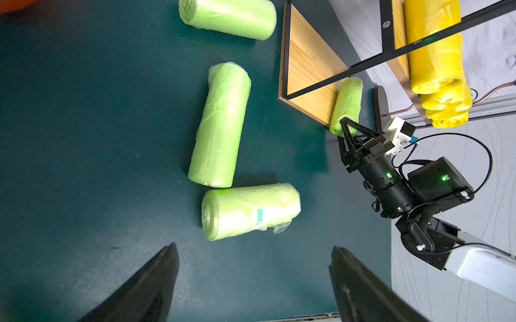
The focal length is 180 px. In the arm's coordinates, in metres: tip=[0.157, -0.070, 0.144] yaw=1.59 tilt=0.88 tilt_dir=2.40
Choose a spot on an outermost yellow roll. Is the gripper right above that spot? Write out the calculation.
Outermost yellow roll: at (436, 61)
Spot straight below the gripper: (175, 217)
Offset right in the image ≈ 0.218 m
Offset up in the image ≈ 0.163 m
Image right, in the arm's axes = (cos(yaw), sin(yaw)) = (cos(1.59), sin(1.59)) = (-0.019, 1.000)
Image up, in the arm's axes = (-sin(yaw), cos(yaw)) = (-1.000, -0.019)
Move = offset right * image right + offset up * image up = 0.218 * (-0.019, 1.000) + 0.163 * (-1.000, -0.019) = (-0.167, 0.215) m
Target = tip + move = (0.157, -0.070) + (-0.167, 0.215) = (-0.010, 0.145) m
Length of the move = sqrt((-0.167)^2 + 0.215^2) = 0.272 m
Lined up (within 0.02 m)? 0.272 >= 0.02, so no
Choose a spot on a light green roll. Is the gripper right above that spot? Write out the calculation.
Light green roll: at (246, 18)
Spot straight below the gripper: (175, 217)
Offset right in the image ≈ 0.070 m
Offset up in the image ≈ 0.244 m
Image right, in the arm's axes = (cos(yaw), sin(yaw)) = (cos(1.59), sin(1.59)) = (-0.019, 1.000)
Image up, in the arm's axes = (-sin(yaw), cos(yaw)) = (-1.000, -0.019)
Move = offset right * image right + offset up * image up = 0.070 * (-0.019, 1.000) + 0.244 * (-1.000, -0.019) = (-0.245, 0.065) m
Target = tip + move = (0.157, -0.070) + (-0.245, 0.065) = (-0.088, -0.005) m
Length of the move = sqrt((-0.245)^2 + 0.065^2) = 0.253 m
Lined up (within 0.02 m)? 0.253 >= 0.02, so no
